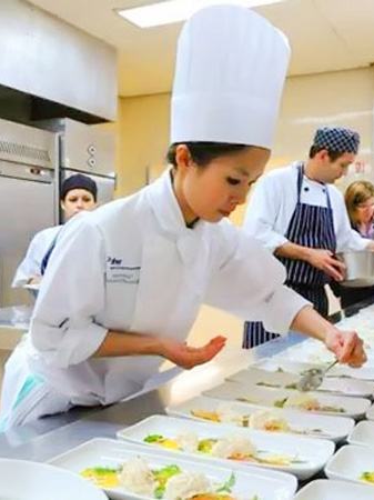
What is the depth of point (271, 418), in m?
1.071
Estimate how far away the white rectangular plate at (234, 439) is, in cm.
94.3
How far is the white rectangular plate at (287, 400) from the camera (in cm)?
122.9
